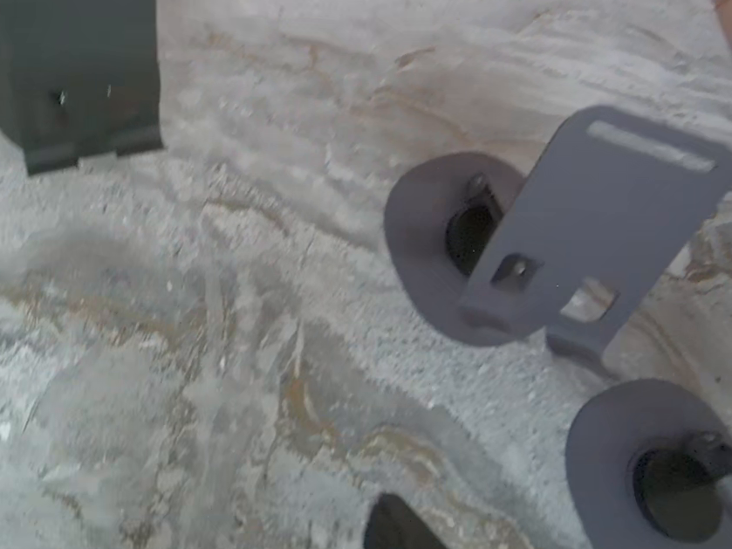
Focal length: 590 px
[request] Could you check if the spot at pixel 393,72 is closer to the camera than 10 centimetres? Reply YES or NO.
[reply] NO
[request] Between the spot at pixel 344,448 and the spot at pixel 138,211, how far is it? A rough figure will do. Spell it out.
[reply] Thirteen centimetres
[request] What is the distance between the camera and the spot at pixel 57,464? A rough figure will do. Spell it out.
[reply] Twenty-one centimetres
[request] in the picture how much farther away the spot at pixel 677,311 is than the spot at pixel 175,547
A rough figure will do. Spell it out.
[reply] Twelve centimetres
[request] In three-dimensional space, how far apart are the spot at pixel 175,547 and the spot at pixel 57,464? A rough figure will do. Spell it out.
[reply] Five centimetres
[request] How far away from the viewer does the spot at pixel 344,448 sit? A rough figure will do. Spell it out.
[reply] Twenty-seven centimetres
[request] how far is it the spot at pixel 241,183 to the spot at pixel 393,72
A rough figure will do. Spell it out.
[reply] Ten centimetres
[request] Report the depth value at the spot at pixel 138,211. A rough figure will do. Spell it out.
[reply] Twenty-four centimetres
